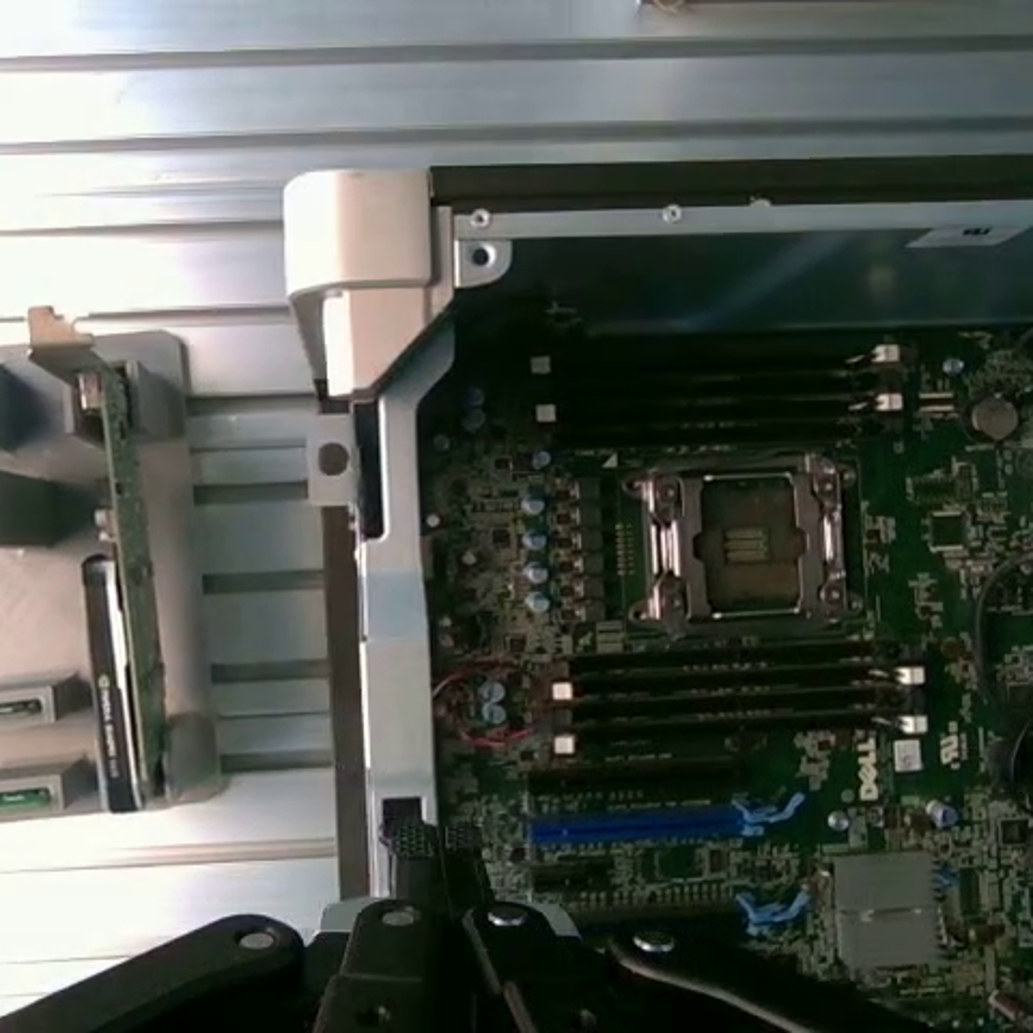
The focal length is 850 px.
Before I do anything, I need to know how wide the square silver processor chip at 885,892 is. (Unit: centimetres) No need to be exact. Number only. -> 4
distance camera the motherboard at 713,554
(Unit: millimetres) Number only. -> 362
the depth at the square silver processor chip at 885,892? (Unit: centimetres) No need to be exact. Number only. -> 36
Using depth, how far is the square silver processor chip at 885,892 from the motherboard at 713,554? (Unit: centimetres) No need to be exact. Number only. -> 16
